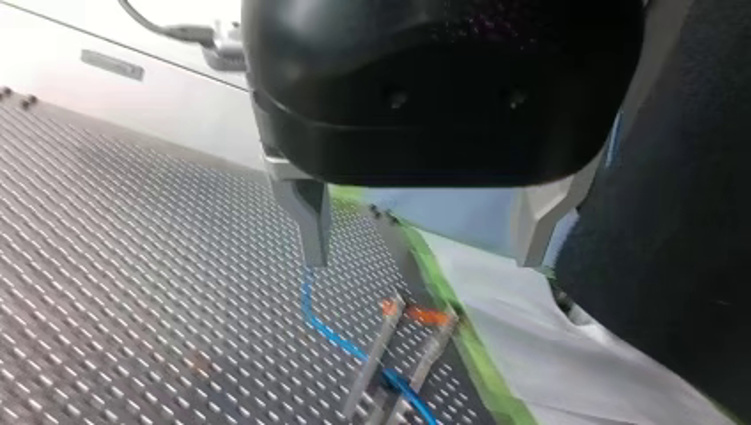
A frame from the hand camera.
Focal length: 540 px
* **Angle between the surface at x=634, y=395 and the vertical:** 86°
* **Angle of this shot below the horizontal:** 17°
